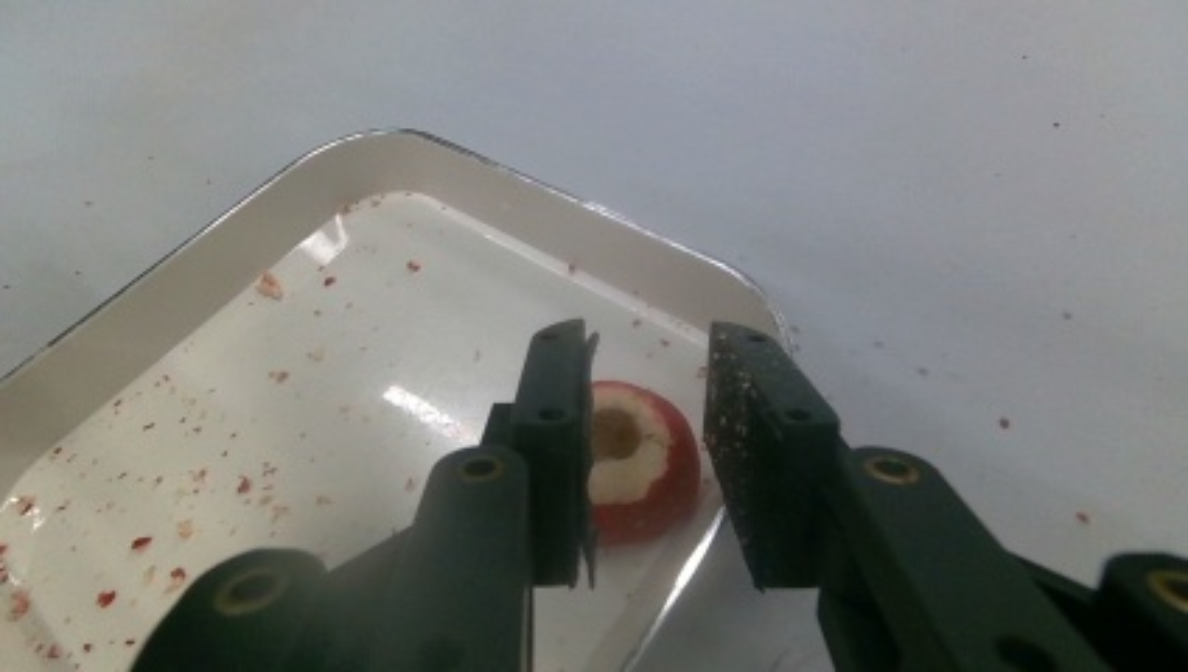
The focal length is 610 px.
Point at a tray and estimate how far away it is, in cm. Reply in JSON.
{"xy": [233, 421], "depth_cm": 14.3}
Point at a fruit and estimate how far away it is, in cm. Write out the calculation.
Location: (645, 474)
Opposite edges: (644, 390), (644, 539)
Apparent size = 539 - 390 = 149 px
True size ≈ 2.6 cm
Distance from the camera = focal length × true size / apparent size = 610 × 2.6 / 149 = 10.6 cm
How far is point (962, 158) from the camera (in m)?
0.17
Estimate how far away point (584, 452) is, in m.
0.08
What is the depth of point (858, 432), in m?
0.12
